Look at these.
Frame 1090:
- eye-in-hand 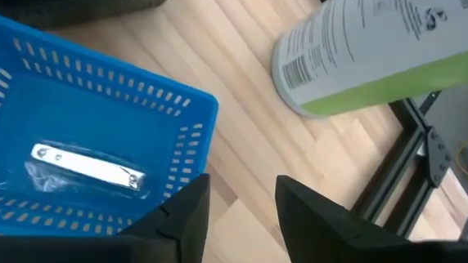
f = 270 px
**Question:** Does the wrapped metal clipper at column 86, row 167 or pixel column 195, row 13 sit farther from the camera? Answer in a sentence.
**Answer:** I think pixel column 195, row 13.

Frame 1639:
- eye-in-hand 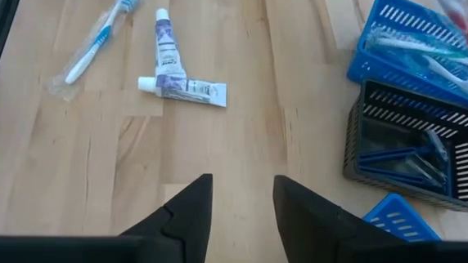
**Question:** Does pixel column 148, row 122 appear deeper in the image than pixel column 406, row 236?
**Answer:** Yes

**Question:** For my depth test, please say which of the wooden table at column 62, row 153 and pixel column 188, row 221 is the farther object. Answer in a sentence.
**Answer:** The wooden table at column 62, row 153, it's more distant.

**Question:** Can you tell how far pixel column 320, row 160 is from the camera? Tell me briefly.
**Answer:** 302 millimeters or so.

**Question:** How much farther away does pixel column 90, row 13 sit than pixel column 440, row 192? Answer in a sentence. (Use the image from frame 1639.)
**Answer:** It's 53 millimeters farther away.

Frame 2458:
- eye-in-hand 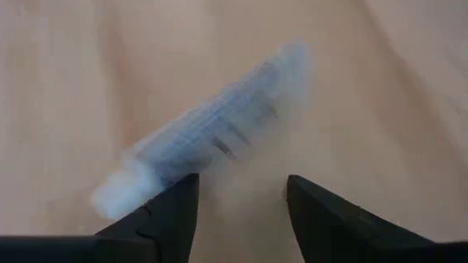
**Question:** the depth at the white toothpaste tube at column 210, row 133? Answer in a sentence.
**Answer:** Its depth is about 120 millimeters.

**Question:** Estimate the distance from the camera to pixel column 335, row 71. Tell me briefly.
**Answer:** 123 millimeters, roughly.

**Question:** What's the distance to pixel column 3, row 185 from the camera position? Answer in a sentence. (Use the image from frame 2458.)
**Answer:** It's 124 millimeters away.

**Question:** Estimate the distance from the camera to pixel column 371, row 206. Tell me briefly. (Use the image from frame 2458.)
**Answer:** Around 103 millimeters.

